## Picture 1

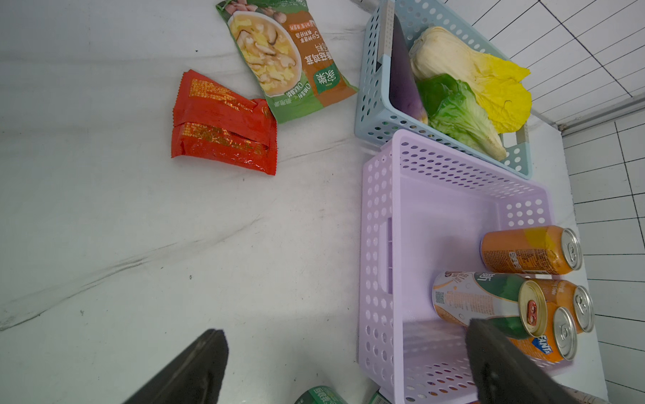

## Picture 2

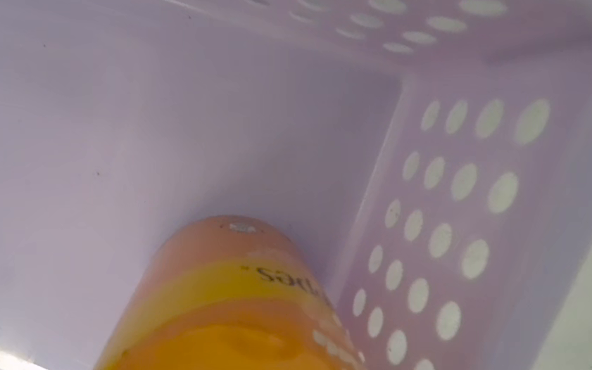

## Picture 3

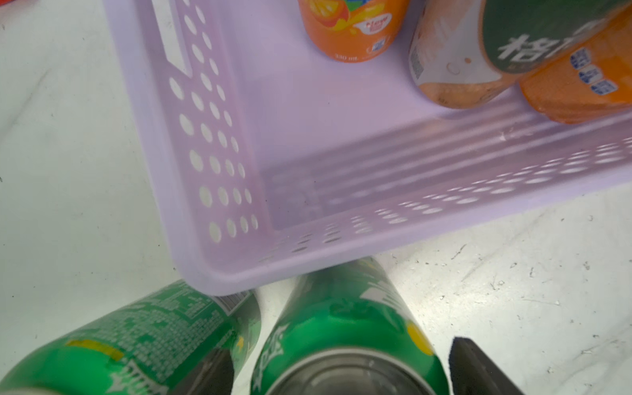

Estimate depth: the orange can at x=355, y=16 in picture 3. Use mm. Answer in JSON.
{"estimate_mm": 124}
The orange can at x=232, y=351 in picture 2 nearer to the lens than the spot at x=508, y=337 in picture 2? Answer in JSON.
{"estimate": true}
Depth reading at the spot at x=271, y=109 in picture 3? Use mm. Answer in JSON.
{"estimate_mm": 177}
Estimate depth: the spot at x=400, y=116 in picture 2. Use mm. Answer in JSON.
{"estimate_mm": 175}
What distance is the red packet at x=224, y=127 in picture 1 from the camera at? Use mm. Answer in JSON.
{"estimate_mm": 237}
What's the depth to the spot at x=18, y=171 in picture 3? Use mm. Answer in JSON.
{"estimate_mm": 190}
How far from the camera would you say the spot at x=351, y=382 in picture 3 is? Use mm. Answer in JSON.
{"estimate_mm": 70}
